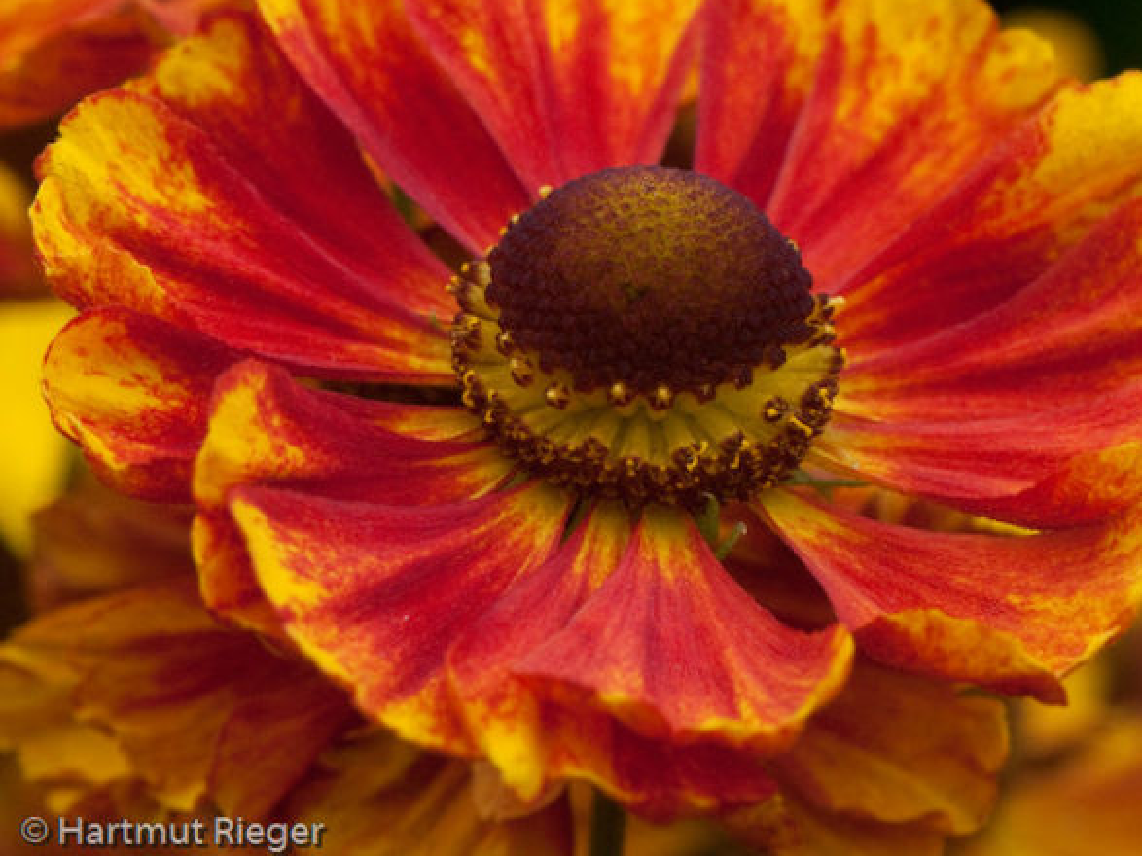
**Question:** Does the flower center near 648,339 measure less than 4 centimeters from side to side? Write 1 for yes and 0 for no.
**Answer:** 1

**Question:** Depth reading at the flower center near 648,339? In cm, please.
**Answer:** 14.3

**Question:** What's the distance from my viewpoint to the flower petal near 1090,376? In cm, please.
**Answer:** 14.9

